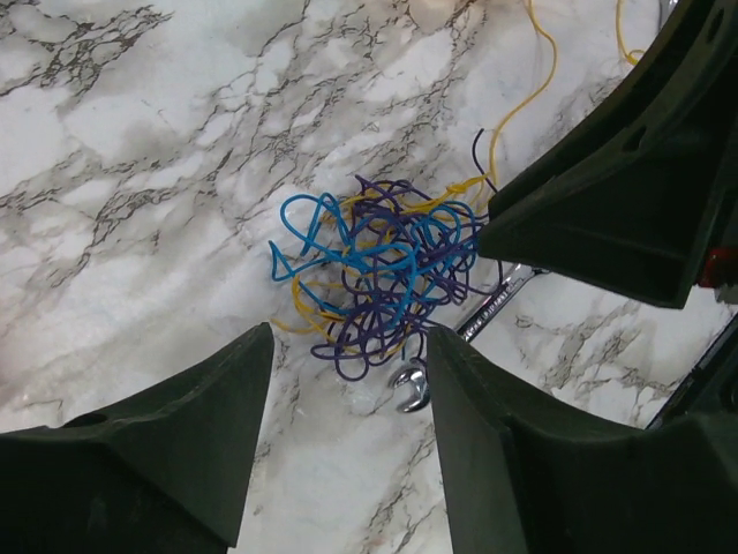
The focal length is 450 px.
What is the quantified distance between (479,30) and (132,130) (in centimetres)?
21.9

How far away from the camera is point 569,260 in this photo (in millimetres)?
184

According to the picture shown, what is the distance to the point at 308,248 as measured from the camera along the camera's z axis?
242 mm

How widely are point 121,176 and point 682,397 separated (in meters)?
0.392

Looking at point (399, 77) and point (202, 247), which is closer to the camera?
point (202, 247)

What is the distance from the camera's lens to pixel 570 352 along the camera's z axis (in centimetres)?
29.7

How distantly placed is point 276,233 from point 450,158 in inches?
4.60

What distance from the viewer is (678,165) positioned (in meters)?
0.139

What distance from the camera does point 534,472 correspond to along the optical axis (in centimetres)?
5.7

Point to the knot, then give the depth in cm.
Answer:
(371,271), 24.7 cm

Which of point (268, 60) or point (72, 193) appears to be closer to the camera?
point (72, 193)

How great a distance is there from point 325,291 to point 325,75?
0.397 feet

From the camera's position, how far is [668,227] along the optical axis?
15.2 centimetres

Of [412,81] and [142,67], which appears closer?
[142,67]

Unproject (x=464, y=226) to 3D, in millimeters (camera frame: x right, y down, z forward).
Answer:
(54, -32, 263)

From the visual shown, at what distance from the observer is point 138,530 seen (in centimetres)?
6.6

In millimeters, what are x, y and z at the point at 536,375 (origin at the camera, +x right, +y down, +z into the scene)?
(105, 59, 287)

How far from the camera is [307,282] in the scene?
24.0 centimetres
